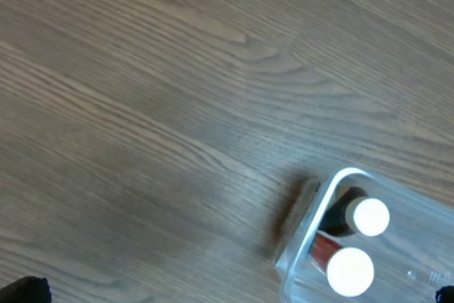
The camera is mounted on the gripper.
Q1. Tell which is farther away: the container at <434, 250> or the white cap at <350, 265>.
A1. The container

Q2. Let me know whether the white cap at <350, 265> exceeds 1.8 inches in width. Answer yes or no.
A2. No

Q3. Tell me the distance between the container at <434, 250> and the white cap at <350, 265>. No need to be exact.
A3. ~8 inches

